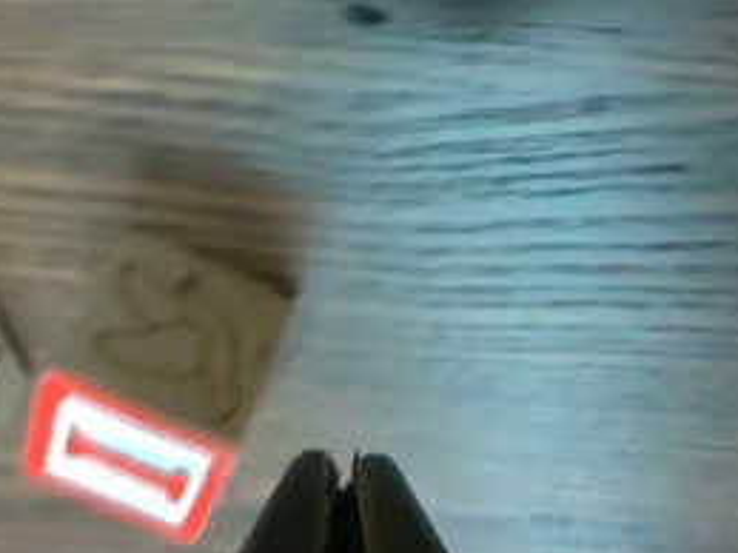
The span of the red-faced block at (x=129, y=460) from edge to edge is 28 mm.
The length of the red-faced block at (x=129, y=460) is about 40 mm.
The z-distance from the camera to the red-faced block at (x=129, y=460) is 131 mm.
